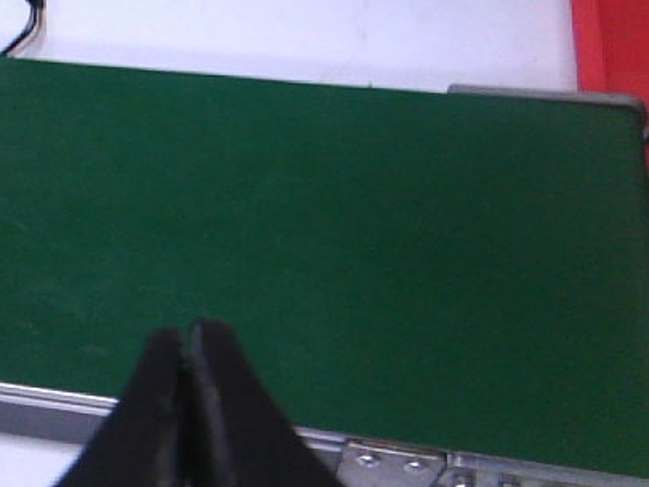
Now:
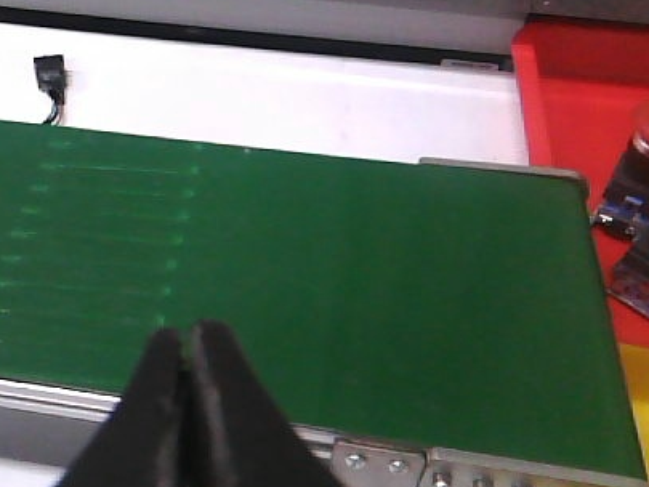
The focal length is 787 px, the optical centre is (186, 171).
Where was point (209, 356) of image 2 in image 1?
on the gripper
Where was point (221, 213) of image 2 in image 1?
[217, 166]
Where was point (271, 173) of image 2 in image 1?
[274, 112]
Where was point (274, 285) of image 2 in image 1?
[278, 255]
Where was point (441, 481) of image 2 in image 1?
[462, 483]
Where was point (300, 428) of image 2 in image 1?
[307, 431]
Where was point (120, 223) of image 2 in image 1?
[102, 181]
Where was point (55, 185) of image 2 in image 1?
[26, 134]
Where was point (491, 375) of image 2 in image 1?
[524, 362]
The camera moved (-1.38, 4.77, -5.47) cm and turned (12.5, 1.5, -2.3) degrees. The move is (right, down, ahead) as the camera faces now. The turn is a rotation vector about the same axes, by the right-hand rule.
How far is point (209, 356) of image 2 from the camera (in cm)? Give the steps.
Same point in image 1: it moves with the camera, so can't triangulate
Depth by eye ≈ 10.2 cm
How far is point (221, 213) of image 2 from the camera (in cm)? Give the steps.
Same point in image 1: (217, 166)
Lens distortion: small
With the camera's turn undone = (217, 166) rotated by (-12.5, -1.5, 2.3) degrees = (193, 341)
Shift in y = 341 − 213 = 128 px
Pixels from centre = 341 − 171 = 170 px
Depth = (focal length × move down − pixels from centre × move ahead) / shift = (787 × 4.77 − 170 × (-5.47)) / 128 = (3753.99 − (-929.9)) / 128 = 4683.89 / 128 = 36.6 cm
